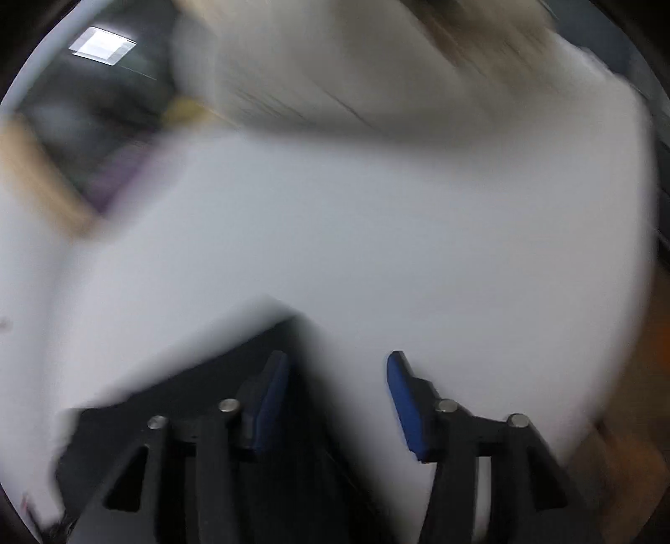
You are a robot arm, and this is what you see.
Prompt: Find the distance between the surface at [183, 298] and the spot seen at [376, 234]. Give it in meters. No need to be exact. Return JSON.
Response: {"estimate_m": 0.26}

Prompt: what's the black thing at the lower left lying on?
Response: The black thing is lying on a white surface.

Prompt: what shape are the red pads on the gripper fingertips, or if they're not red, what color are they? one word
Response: Blue

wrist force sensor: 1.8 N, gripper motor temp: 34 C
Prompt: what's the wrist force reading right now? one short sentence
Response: The wrist force sensor reads 1.8 N.

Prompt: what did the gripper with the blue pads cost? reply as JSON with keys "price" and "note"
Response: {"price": null, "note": "can't tell the price from a photo"}

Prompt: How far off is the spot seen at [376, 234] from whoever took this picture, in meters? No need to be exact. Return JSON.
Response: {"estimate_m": 0.24}

